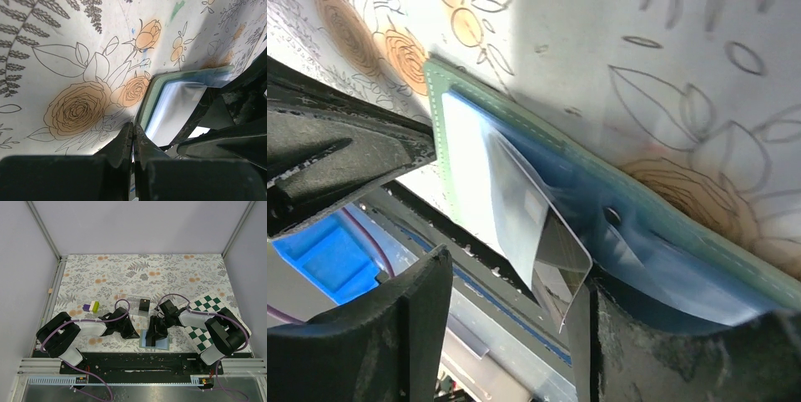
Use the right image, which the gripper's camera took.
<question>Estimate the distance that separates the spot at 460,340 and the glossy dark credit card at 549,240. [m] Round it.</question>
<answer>0.50 meters</answer>
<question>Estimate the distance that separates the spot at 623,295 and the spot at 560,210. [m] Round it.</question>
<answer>0.03 meters</answer>
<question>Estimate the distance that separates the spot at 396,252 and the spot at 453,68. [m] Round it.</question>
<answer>0.39 meters</answer>
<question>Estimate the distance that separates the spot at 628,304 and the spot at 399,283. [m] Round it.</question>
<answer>0.06 meters</answer>
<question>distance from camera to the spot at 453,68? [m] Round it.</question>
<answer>0.12 meters</answer>
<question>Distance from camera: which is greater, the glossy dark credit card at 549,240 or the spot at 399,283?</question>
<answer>the glossy dark credit card at 549,240</answer>
